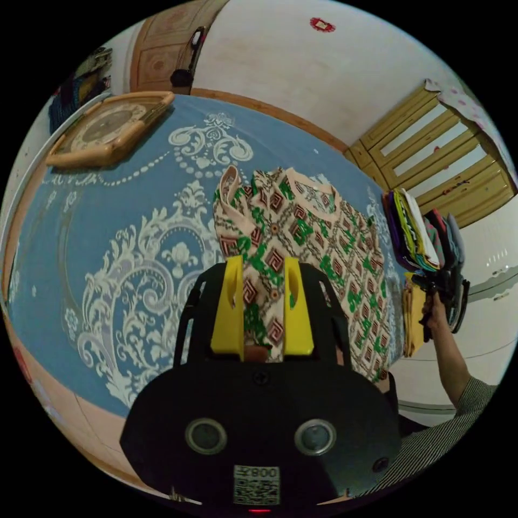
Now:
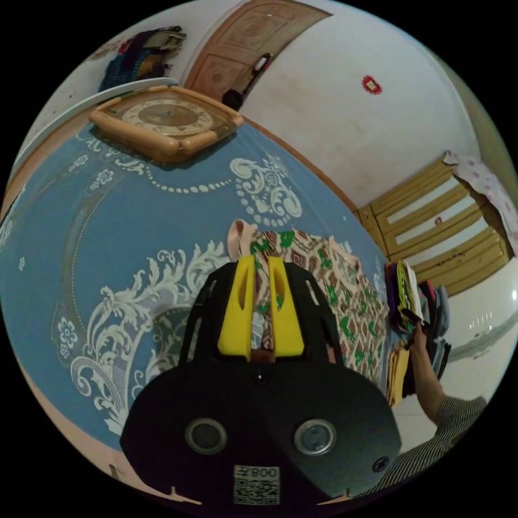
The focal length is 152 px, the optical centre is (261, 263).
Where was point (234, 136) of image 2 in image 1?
[171, 112]
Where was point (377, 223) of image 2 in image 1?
[372, 157]
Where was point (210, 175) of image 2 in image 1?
[149, 155]
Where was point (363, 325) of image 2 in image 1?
[355, 262]
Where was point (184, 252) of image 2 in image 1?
[134, 226]
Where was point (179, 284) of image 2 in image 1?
[134, 252]
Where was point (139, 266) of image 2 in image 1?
[105, 249]
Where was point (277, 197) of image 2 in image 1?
[220, 149]
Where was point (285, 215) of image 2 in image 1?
[232, 162]
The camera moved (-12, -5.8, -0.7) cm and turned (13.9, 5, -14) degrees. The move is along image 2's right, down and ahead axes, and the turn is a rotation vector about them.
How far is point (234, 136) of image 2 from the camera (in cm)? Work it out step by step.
Same point in image 1: (171, 112)
Lens distortion: too large to triangulate
Depth by eye ≈ 41.4 cm
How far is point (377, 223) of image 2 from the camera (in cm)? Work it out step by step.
Same point in image 1: (372, 157)
Lens distortion: too large to triangulate
Depth by eye ≈ 187.9 cm
